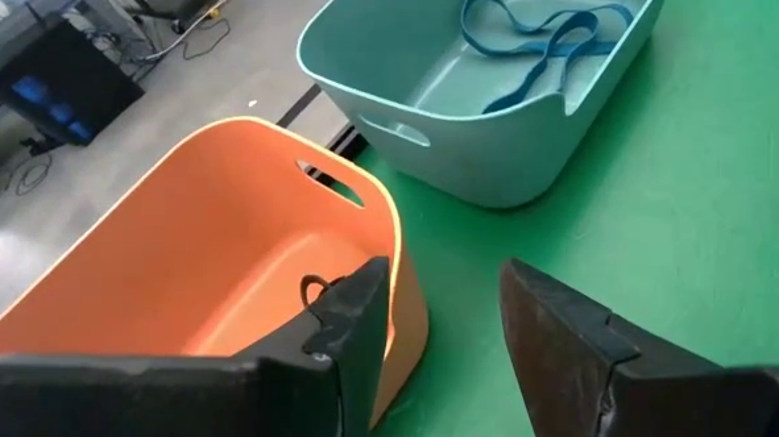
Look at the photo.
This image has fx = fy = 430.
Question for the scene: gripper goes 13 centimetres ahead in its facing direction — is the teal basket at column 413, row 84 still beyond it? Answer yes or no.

yes

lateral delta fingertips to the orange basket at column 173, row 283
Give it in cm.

17.0 centimetres left

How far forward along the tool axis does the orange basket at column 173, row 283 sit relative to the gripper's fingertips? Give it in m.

~0.165 metres

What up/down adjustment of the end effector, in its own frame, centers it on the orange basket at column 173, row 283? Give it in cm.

9.6 centimetres down

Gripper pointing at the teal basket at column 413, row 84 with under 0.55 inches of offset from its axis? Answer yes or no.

no

